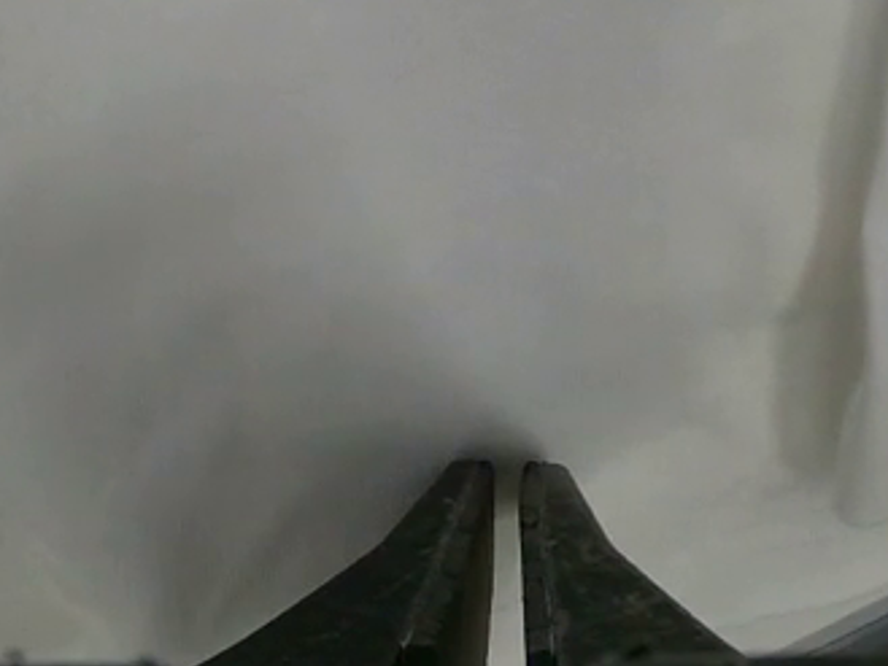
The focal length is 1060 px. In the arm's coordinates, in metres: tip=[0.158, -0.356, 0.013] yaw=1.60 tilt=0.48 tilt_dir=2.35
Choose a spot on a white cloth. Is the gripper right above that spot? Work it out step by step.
White cloth: pixel (290, 103)
Where the gripper would land: (506, 477)
Offset right in the picture ≈ -0.022 m
Offset up in the picture ≈ 0.058 m
Picture right, in the arm's axes = (cos(yaw), sin(yaw)) = (cos(1.60), sin(1.60)) = (-0.029, 1.000)
Picture up, in the arm's axes = (-sin(yaw), cos(yaw)) = (-1.000, -0.029)
Move = offset right * picture right + offset up * picture up = -0.022 * (-0.029, 1.000) + 0.058 * (-1.000, -0.029) = (-0.057, -0.024) m
Goal = tip + move = (0.158, -0.356) + (-0.057, -0.024) = (0.101, -0.380) m
Length of the move = sqrt((-0.057)^2 + (-0.024)^2) = 0.062 m
Lined up (within 0.02 m)? 0.062 >= 0.02, so no
